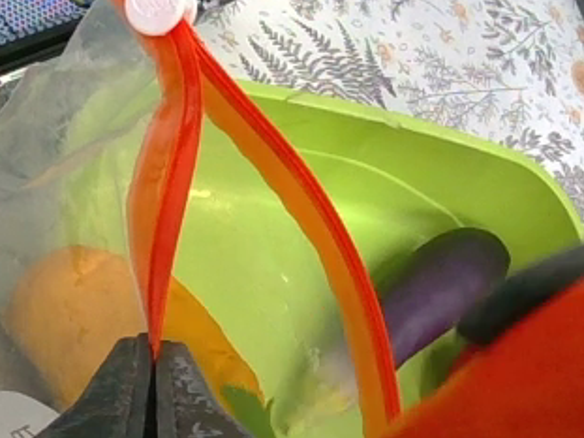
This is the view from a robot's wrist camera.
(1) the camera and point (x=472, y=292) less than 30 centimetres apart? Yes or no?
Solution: No.
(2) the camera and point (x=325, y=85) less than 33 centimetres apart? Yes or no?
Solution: No.
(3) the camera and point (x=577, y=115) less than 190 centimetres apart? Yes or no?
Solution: Yes.
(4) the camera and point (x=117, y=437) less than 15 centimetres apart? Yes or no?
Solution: Yes.
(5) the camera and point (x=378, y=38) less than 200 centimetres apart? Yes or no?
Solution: Yes.
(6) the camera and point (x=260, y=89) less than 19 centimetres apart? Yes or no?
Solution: No.
